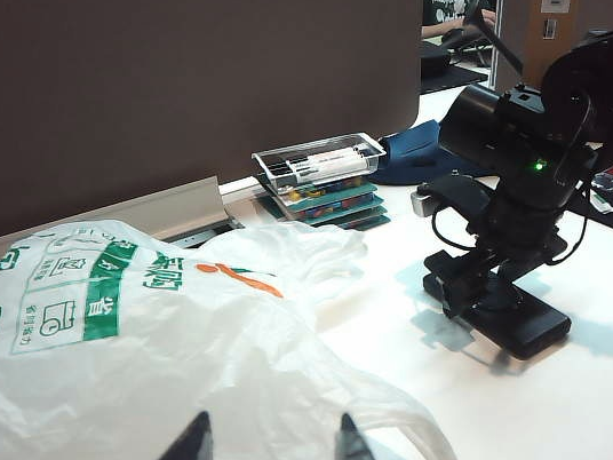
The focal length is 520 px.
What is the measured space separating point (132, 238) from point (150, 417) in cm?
19.0

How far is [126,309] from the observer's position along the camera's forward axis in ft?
1.130

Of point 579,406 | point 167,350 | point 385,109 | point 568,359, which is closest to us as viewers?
point 167,350

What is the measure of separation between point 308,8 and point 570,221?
0.477 metres

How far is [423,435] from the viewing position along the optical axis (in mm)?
323

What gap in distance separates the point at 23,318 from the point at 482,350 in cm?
38.1

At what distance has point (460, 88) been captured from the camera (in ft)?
4.115

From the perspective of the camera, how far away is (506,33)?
39.01 inches

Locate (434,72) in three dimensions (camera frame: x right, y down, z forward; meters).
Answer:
(0.327, -0.404, 1.320)

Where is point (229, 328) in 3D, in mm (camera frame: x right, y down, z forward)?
(-52, 66, 350)

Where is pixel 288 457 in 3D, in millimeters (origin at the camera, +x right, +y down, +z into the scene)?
(-11, 138, 319)

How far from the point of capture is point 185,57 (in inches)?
27.97

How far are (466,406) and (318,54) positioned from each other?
0.576 m

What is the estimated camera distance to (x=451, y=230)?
0.682m

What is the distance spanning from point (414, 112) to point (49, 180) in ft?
2.039

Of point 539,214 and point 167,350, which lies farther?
point 539,214

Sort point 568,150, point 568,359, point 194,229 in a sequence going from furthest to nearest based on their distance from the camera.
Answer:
point 194,229 → point 568,359 → point 568,150

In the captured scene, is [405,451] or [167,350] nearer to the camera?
[167,350]

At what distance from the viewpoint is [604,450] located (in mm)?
386

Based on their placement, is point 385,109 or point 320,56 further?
point 385,109

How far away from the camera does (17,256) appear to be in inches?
15.75

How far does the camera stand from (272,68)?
0.780 meters

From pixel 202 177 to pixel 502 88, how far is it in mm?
648
